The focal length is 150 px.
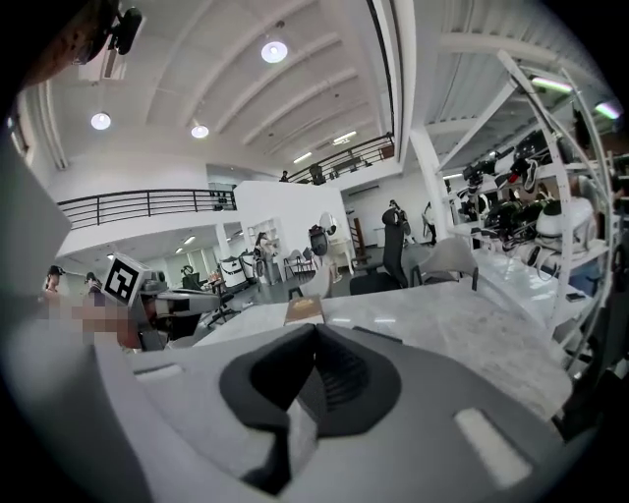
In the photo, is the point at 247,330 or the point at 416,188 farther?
the point at 416,188

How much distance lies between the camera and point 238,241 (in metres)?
5.939

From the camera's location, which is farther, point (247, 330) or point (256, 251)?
point (256, 251)

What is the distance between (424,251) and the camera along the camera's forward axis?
365.7 cm

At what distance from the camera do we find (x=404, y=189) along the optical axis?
15.196 ft

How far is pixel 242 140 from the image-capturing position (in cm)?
552.5

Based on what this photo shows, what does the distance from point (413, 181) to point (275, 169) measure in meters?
6.706

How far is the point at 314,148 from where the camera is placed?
7038mm

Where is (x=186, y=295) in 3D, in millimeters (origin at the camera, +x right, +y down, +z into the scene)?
(-201, 69, 184)

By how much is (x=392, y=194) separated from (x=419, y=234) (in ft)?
5.818

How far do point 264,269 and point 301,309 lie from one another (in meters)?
3.745

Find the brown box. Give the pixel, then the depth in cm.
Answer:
[304, 311], 58.7 cm

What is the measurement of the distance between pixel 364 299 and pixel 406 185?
5.616 meters

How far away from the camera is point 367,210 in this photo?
534.2cm

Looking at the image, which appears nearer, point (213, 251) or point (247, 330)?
point (247, 330)

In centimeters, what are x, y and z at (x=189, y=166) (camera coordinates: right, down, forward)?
(-434.9, -293.7, 380.3)

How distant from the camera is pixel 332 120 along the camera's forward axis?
17.672ft

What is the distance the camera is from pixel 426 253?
3.372 metres
